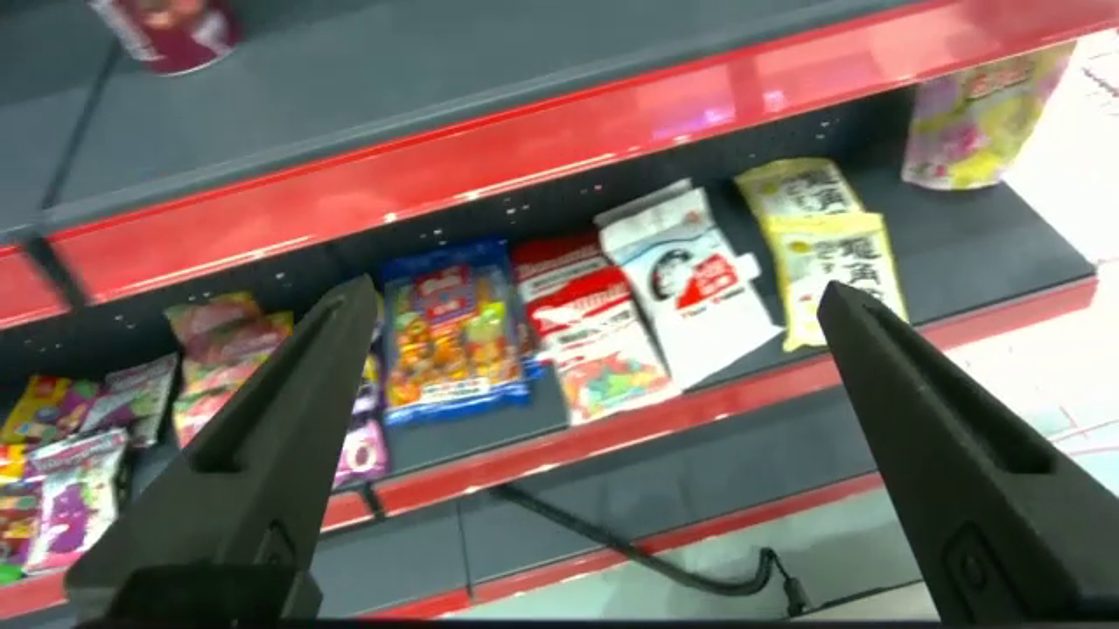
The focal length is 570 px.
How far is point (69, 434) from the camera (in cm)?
71.2
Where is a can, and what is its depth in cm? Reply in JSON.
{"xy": [177, 34], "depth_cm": 34.2}
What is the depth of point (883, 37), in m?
0.303
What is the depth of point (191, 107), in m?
0.334
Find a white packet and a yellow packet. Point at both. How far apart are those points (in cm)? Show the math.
White packet: pixel (667, 243), depth ≈ 69.2 cm
Yellow packet: pixel (829, 247), depth ≈ 69.6 cm
Offset in the image plane ≈ 19.9 cm
Depth offset = 69.6 − 69.2 = 0.4 cm
Total distance = √(offset in the image plane² + depth offset²) = √(19.9² + 0.4²) = 19.9 cm
